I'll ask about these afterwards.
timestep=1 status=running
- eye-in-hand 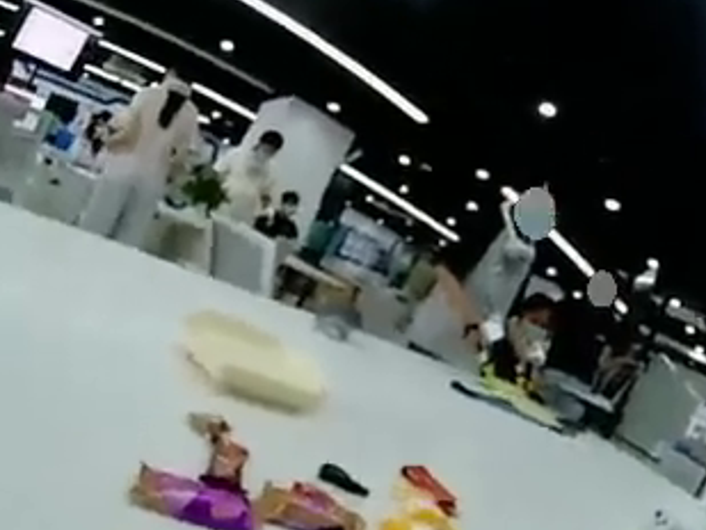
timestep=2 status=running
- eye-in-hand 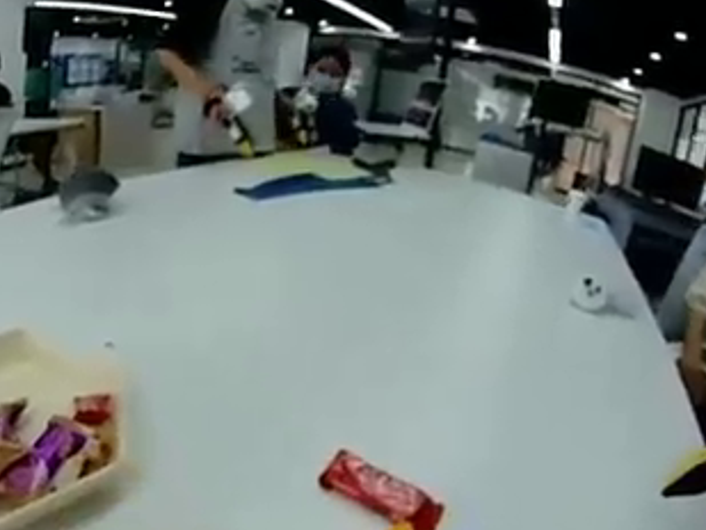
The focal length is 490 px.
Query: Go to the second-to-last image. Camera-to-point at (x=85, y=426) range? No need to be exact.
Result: The z-distance from the camera to the point at (x=85, y=426) is 0.3 m.
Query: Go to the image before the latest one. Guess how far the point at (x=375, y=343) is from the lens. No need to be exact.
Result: The estimated depth of the point at (x=375, y=343) from the camera is 1.4 m.
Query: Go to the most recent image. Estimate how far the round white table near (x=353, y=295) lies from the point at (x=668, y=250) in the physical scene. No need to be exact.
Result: The direct distance between the point at (x=668, y=250) and the round white table near (x=353, y=295) works out to 2.8 m.
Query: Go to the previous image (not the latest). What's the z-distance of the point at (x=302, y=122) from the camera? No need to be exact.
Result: The distance from the camera to the point at (x=302, y=122) is 5.9 m.
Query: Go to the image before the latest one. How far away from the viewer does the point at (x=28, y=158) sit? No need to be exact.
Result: In camera coordinates, the point at (x=28, y=158) has a depth of 1.9 m.
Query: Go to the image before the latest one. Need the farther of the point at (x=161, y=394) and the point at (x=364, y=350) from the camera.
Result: Comparing the point at (x=364, y=350) and the point at (x=161, y=394), the more distant object is the point at (x=364, y=350).
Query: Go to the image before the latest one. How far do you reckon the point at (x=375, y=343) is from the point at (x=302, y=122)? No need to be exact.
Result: The distance separating the point at (x=375, y=343) and the point at (x=302, y=122) is roughly 5.0 m.
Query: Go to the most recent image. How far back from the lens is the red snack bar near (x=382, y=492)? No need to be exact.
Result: The range from the camera to the red snack bar near (x=382, y=492) is 0.3 m.
